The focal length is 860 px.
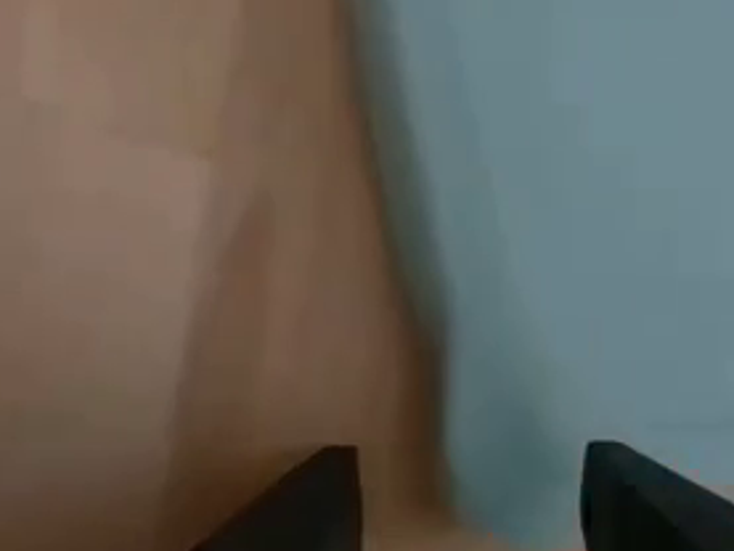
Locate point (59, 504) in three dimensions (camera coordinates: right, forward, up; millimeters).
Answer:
(-33, 93, -25)

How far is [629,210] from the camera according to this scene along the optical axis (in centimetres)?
13.5

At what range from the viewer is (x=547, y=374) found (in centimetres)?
12.4

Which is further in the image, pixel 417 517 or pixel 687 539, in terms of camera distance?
pixel 417 517

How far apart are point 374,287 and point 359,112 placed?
0.024m

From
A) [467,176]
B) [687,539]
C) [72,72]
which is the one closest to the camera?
[687,539]

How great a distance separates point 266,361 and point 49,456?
0.027 meters

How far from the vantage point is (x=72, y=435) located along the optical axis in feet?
0.310

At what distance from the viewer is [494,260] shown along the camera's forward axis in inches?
4.77

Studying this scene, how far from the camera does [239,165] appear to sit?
10.8cm

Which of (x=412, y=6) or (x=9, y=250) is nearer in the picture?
(x=9, y=250)

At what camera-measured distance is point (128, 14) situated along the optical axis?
0.339 ft

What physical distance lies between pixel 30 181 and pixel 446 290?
5.3cm

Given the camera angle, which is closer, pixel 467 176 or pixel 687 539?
pixel 687 539

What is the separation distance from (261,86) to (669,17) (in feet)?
0.242

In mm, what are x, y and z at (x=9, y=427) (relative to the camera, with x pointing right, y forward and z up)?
(-38, 92, -16)

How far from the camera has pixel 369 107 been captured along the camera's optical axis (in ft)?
0.387

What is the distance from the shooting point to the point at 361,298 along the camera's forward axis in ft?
0.374

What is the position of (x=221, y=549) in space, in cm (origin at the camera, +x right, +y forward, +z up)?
(-1.3, 7.3, -2.4)

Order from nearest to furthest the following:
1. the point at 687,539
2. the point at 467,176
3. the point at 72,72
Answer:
1. the point at 687,539
2. the point at 72,72
3. the point at 467,176

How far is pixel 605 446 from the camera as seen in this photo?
0.334ft

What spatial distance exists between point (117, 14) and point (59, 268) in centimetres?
3.1

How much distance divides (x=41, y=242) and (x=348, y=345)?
0.129 ft
